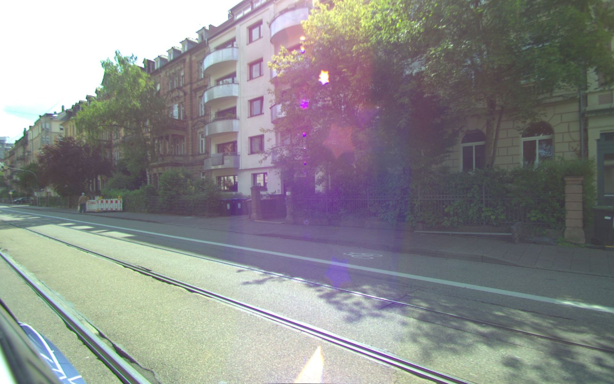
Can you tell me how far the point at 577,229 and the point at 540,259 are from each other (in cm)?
197

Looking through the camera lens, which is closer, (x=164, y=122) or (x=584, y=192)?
(x=584, y=192)

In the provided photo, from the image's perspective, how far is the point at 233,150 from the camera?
90.1 ft

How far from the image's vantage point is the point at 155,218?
2086cm

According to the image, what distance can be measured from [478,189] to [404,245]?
10.1 feet

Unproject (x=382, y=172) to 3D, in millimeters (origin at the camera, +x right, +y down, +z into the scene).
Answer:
(3141, -687, 12402)

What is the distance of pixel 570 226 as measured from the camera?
8.13m

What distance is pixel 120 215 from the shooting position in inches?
988

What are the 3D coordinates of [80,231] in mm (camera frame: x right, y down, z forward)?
(-9582, 1695, 13790)

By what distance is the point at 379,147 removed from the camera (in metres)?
11.2

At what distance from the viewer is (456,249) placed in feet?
26.0

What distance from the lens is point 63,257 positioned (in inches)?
300

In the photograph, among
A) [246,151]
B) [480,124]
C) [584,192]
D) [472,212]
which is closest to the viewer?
[584,192]

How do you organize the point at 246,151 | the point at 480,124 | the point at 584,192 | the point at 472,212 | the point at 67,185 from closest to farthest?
the point at 584,192, the point at 472,212, the point at 480,124, the point at 246,151, the point at 67,185

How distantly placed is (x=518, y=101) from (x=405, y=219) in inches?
193

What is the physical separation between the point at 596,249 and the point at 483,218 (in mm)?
2675

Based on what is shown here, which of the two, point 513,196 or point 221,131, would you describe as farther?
point 221,131

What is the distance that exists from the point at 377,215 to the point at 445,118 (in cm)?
398

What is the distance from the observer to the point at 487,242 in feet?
28.4

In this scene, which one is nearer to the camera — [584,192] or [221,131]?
[584,192]

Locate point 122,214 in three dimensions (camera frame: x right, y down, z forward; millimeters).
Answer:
(-14654, 1846, 25967)

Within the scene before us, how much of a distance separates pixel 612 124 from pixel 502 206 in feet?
22.6

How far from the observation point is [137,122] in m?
28.6
